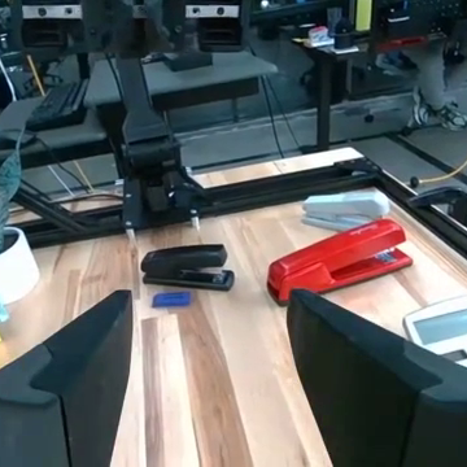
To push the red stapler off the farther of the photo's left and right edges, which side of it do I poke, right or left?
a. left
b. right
b
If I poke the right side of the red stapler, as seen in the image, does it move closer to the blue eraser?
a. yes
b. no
a
